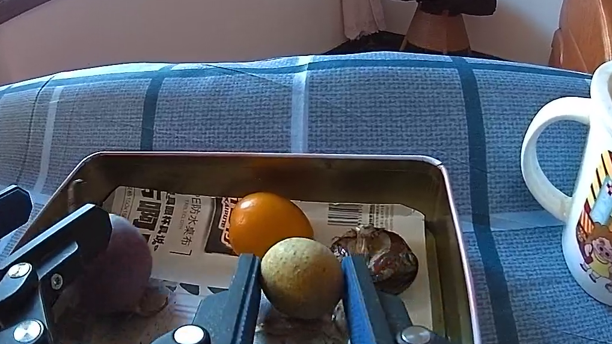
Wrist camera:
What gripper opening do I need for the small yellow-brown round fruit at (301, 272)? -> approximately 0.025 m
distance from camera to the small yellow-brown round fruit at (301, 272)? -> approximately 0.107 m
